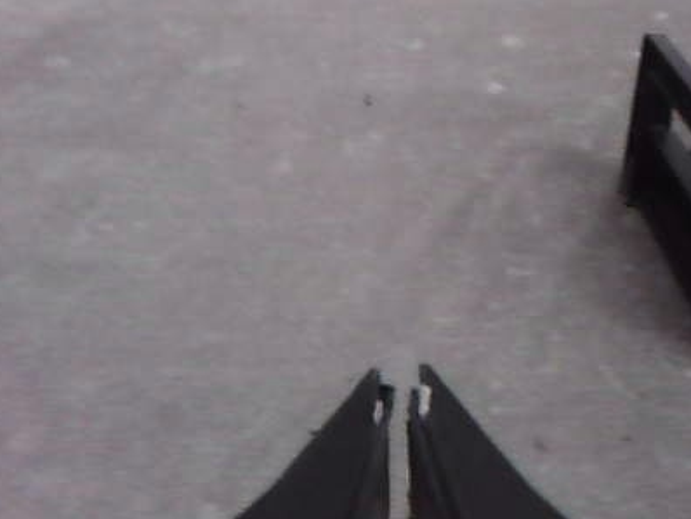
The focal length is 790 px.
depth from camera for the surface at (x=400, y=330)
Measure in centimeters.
Approximately 30.7 centimetres
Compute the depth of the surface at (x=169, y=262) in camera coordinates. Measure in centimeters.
Approximately 35.4 centimetres
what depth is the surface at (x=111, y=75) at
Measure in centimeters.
Approximately 52.1 centimetres
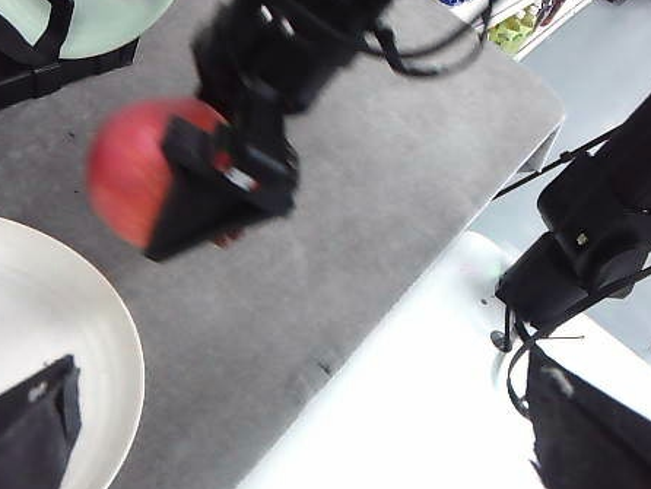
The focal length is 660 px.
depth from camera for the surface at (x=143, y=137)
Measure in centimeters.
Approximately 29.8 centimetres
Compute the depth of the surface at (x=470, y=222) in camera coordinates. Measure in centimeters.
Approximately 63.3 centimetres
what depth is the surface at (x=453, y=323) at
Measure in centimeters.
Approximately 53.3 centimetres
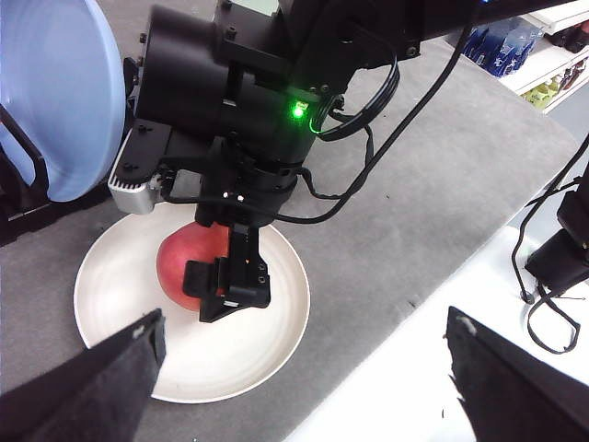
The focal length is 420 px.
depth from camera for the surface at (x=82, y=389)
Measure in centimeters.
Approximately 8.2 centimetres
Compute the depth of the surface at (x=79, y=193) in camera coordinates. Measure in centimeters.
Approximately 37.1 centimetres
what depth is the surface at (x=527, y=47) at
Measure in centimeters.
Approximately 165.2 centimetres
